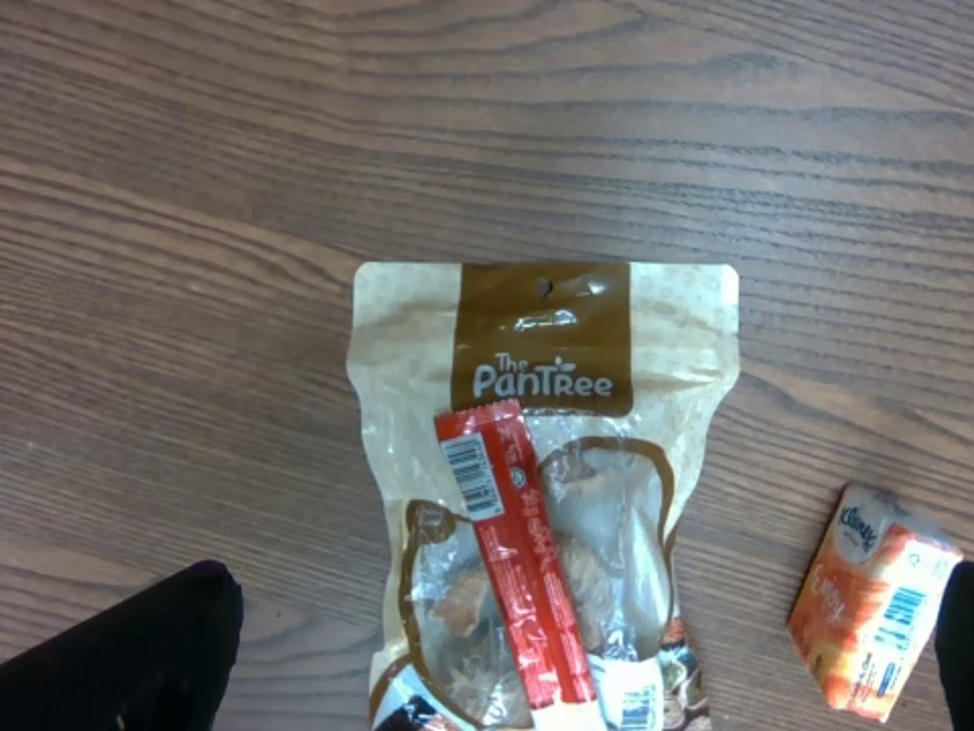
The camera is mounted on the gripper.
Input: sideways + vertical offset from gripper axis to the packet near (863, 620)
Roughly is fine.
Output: Right by 11 cm / down by 12 cm.
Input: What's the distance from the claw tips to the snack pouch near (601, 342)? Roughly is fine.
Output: Approximately 17 cm.
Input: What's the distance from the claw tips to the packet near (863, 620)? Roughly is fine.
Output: Approximately 19 cm.
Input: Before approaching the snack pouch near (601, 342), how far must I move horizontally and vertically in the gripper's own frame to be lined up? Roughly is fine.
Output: Right by 1 cm / down by 3 cm.
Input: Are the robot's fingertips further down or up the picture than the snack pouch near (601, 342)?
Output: Down.
